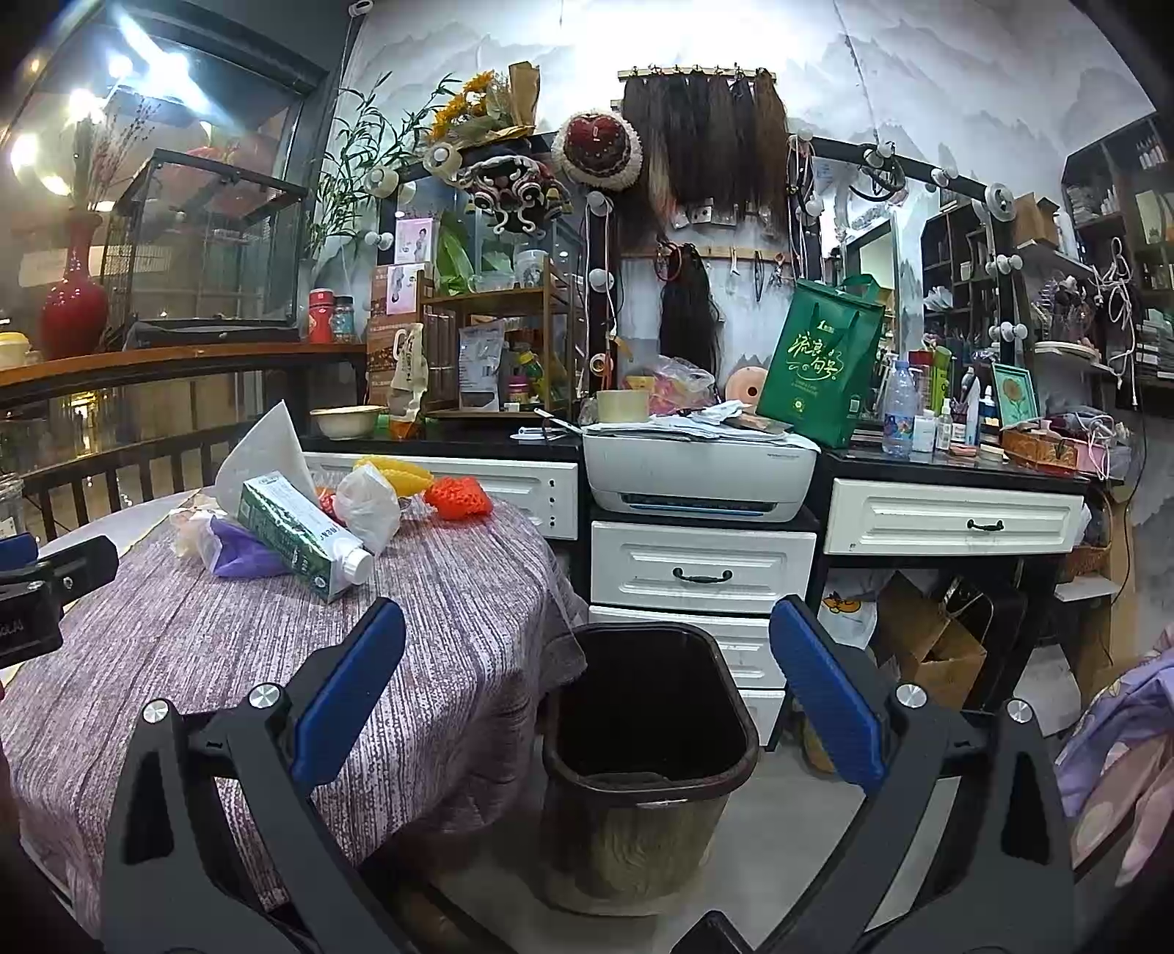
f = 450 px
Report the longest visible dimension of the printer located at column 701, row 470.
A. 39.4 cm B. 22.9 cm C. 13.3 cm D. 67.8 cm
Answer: A
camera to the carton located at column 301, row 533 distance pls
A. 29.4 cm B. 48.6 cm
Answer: A
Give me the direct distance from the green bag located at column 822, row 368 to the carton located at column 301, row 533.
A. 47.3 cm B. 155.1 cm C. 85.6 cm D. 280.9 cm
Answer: C
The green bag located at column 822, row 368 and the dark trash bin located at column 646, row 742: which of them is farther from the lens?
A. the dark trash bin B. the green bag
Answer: B
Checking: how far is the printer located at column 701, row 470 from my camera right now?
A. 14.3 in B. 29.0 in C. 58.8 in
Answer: B
